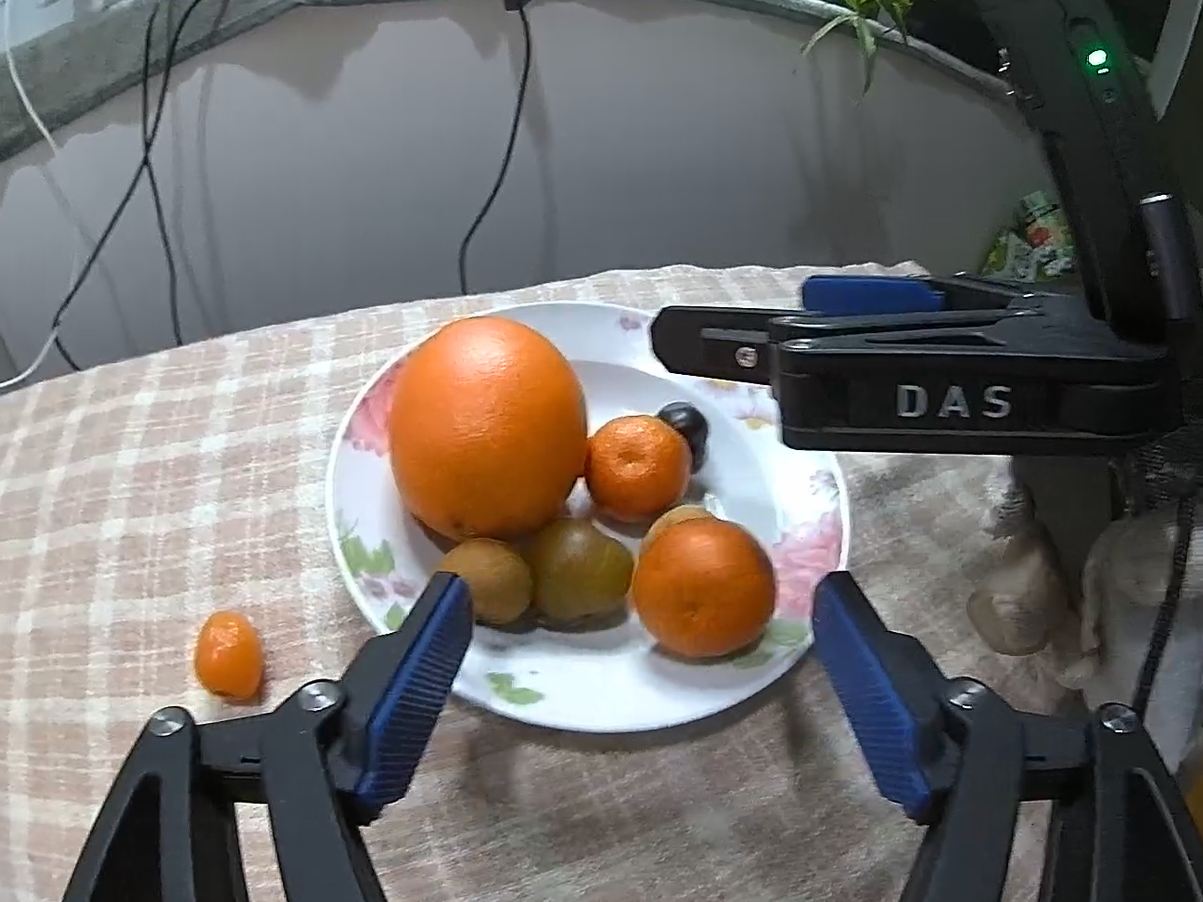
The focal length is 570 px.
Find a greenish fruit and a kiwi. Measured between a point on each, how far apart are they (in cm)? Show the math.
Greenish fruit: at (582, 568), depth ~ 16.1 cm
Kiwi: at (492, 580), depth ~ 14.8 cm
Gap in the image plane ~ 2.3 cm
Depth gap = 16.1 - 14.8 = 1.3 cm
Distance = sqrt(gap in the image plane**2 + depth gap**2) = sqrt(2.3**2 + 1.3**2) = 2.6 cm
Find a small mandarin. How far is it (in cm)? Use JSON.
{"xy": [230, 654], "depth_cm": 12.8}
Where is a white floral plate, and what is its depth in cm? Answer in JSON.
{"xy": [775, 483], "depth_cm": 21.1}
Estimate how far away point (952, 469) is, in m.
0.268
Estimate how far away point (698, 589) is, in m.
0.146
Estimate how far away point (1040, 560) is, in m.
0.159
